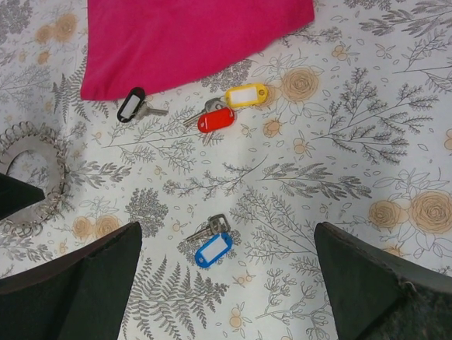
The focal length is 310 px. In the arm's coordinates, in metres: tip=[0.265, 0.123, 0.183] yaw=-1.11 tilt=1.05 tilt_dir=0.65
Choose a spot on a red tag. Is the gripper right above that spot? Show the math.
Red tag: at (221, 118)
Going straight down, the gripper lands at: (285, 230)
Offset right in the image: about -0.065 m
Offset up in the image: about 0.124 m
Image right, in the arm's axes = (cos(yaw), sin(yaw)) = (cos(-1.11), sin(-1.11)) = (0.445, -0.896)
Image up, in the arm's axes = (-sin(yaw), cos(yaw)) = (0.896, 0.445)
Move = offset right * image right + offset up * image up = -0.065 * (0.445, -0.896) + 0.124 * (0.896, 0.445) = (0.082, 0.113) m
Target = tip + move = (0.265, 0.123) + (0.082, 0.113) = (0.347, 0.236) m
Length of the move = sqrt(0.082^2 + 0.113^2) = 0.140 m
Lined up (within 0.02 m)? 0.140 >= 0.02, so no
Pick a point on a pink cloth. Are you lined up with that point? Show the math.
Pink cloth: at (158, 46)
Going straight down, the gripper lands at: (285, 230)
Offset right in the image: about -0.147 m
Offset up in the image: about 0.226 m
Image right, in the arm's axes = (cos(yaw), sin(yaw)) = (cos(-1.11), sin(-1.11)) = (0.445, -0.896)
Image up, in the arm's axes = (-sin(yaw), cos(yaw)) = (0.896, 0.445)
Move = offset right * image right + offset up * image up = -0.147 * (0.445, -0.896) + 0.226 * (0.896, 0.445) = (0.137, 0.232) m
Target = tip + move = (0.265, 0.123) + (0.137, 0.232) = (0.402, 0.355) m
Length of the move = sqrt(0.137^2 + 0.232^2) = 0.269 m
Lined up (within 0.02 m)? 0.269 >= 0.02, so no
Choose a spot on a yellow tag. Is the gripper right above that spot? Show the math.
Yellow tag: at (247, 95)
Going straight down, the gripper lands at: (285, 230)
Offset right in the image: about -0.037 m
Offset up in the image: about 0.149 m
Image right, in the arm's axes = (cos(yaw), sin(yaw)) = (cos(-1.11), sin(-1.11)) = (0.445, -0.896)
Image up, in the arm's axes = (-sin(yaw), cos(yaw)) = (0.896, 0.445)
Move = offset right * image right + offset up * image up = -0.037 * (0.445, -0.896) + 0.149 * (0.896, 0.445) = (0.117, 0.099) m
Target = tip + move = (0.265, 0.123) + (0.117, 0.099) = (0.382, 0.222) m
Length of the move = sqrt(0.117^2 + 0.099^2) = 0.153 m
Lined up (within 0.02 m)? 0.153 >= 0.02, so no
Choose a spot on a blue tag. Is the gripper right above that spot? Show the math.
Blue tag: at (220, 244)
Going straight down, the gripper lands at: (285, 230)
Offset right in the image: about -0.071 m
Offset up in the image: about -0.015 m
Image right, in the arm's axes = (cos(yaw), sin(yaw)) = (cos(-1.11), sin(-1.11)) = (0.445, -0.896)
Image up, in the arm's axes = (-sin(yaw), cos(yaw)) = (0.896, 0.445)
Move = offset right * image right + offset up * image up = -0.071 * (0.445, -0.896) + (-0.015) * (0.896, 0.445) = (-0.045, 0.057) m
Target = tip + move = (0.265, 0.123) + (-0.045, 0.057) = (0.220, 0.180) m
Length of the move = sqrt((-0.045)^2 + 0.057^2) = 0.073 m
Lined up (within 0.02 m)? 0.073 >= 0.02, so no
